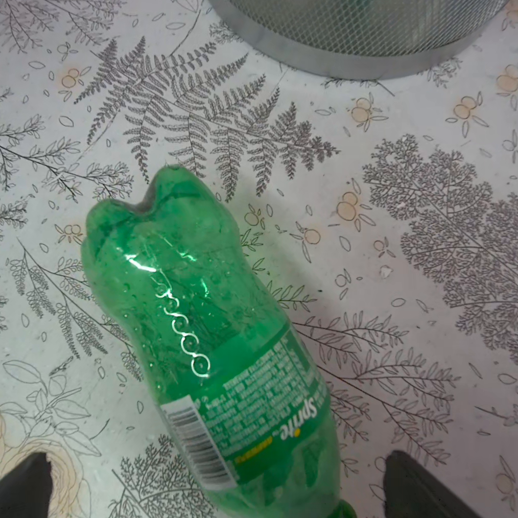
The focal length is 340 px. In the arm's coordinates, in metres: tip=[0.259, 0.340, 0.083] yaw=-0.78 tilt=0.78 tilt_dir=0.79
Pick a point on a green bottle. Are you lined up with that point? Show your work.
Green bottle: at (231, 374)
Spot straight below the gripper: (213, 464)
Error right in the picture ≈ 0.006 m
Error up in the picture ≈ 0.025 m
Picture right, in the arm's axes = (cos(yaw), sin(yaw)) = (cos(-0.78), sin(-0.78)) = (0.711, -0.703)
Picture up, in the arm's axes = (-sin(yaw), cos(yaw)) = (0.703, 0.711)
Move = error right × picture right + error up × picture up = 0.006 × (0.711, -0.703) + 0.025 × (0.703, 0.711) = (0.022, 0.014) m
Target = tip + move = (0.259, 0.340) + (0.022, 0.014) = (0.281, 0.354) m
Distance to move = √(0.022² + 0.014²) = 0.026 m
Lined up (within 0.02 m)? 0.026 ≥ 0.02, so no
